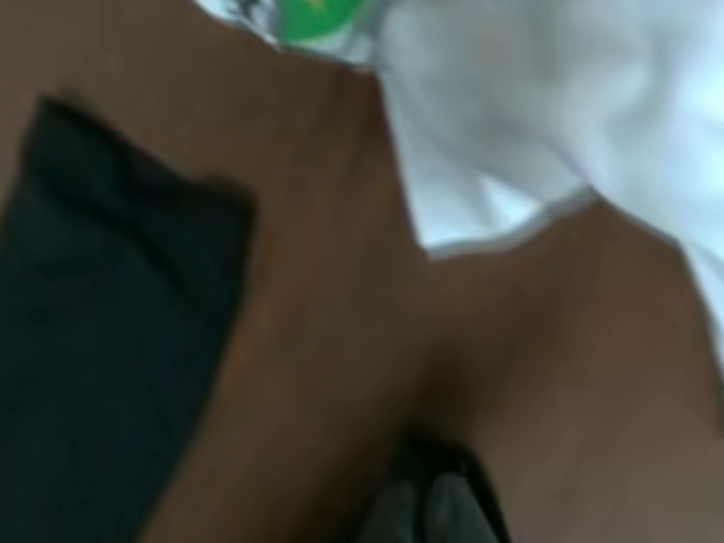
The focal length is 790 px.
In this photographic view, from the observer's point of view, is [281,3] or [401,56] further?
[281,3]

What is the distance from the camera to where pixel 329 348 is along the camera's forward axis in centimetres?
30.0

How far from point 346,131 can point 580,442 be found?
14.5 cm

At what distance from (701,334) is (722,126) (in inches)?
3.12

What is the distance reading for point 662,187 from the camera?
0.200 metres

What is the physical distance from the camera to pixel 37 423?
13.91 inches

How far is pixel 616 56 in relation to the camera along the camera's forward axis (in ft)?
0.664

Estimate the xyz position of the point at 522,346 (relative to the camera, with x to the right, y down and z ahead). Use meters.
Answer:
(0.056, 0.026, 0.270)

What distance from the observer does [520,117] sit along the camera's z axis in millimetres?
225

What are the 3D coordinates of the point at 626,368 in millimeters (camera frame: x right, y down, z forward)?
(88, 32, 255)

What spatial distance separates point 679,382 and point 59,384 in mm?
255

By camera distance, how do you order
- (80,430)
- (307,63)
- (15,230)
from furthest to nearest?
(15,230) → (80,430) → (307,63)

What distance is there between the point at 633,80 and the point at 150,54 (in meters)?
0.225

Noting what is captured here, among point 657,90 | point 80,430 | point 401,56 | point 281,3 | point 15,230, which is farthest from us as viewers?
point 15,230

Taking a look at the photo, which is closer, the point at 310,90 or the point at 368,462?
the point at 368,462

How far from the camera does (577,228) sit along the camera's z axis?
265 millimetres

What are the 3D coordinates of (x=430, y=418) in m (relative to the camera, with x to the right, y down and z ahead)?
(0.025, 0.053, 0.280)

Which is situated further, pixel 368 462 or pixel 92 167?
pixel 92 167

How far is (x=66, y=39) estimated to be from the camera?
36.9cm

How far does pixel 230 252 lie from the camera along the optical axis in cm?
32.2

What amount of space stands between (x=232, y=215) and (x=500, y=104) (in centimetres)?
13.5

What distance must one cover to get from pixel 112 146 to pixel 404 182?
0.140m

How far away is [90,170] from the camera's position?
1.167 feet
